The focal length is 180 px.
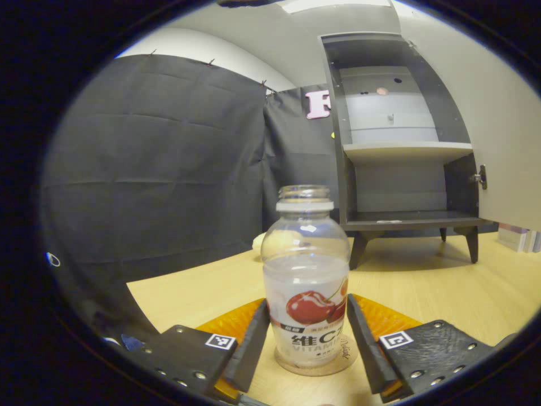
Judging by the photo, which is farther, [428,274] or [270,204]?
[270,204]

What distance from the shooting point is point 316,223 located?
0.371 feet

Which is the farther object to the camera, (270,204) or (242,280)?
(270,204)

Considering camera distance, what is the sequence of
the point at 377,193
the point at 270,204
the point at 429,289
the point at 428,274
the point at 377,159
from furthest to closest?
the point at 270,204, the point at 377,193, the point at 377,159, the point at 428,274, the point at 429,289

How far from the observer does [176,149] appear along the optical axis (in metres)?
0.813

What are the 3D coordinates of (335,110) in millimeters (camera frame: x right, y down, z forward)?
(155, -271, 383)

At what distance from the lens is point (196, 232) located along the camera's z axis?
2.896 ft

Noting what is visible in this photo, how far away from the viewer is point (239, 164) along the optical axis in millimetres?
1084

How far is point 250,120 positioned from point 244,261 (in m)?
1.069

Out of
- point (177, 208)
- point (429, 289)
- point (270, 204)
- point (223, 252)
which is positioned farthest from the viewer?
point (270, 204)

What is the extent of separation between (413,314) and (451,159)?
0.518 metres

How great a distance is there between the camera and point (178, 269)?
2.587ft

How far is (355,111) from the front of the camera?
0.606 m

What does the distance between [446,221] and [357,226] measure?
0.726 feet

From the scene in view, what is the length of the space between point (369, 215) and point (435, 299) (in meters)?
0.356

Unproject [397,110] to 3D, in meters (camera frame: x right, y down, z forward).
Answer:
(0.494, -0.442, 0.509)

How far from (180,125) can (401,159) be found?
1034mm

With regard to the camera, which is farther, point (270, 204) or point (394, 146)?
point (270, 204)

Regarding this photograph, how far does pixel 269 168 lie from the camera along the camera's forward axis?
1.163 m

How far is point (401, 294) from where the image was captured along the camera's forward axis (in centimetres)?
23.7

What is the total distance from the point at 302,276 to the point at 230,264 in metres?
0.490

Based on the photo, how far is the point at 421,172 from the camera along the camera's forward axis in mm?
476

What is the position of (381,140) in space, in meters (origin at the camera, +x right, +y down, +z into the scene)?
(0.417, -0.281, 0.562)
